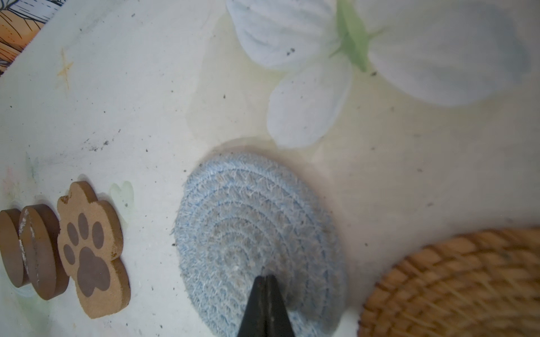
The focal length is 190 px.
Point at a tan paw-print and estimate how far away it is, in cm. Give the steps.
Location: (90, 241)
Opposite edges: (80, 181), (102, 316)
Apparent size = √((102 - 80)² + (316 - 181)²) = 137 px
Real size ≈ 12.2 cm
Depth = focal length · real size / apparent size = 190 · 12.2 / 137 = 16.9 cm
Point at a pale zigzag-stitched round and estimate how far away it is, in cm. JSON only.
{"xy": [254, 226], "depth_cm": 9.8}
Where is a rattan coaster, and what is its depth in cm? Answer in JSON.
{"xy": [464, 289], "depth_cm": 6.5}
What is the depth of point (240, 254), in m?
0.102
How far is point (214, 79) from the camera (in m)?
0.107
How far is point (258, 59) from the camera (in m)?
0.095
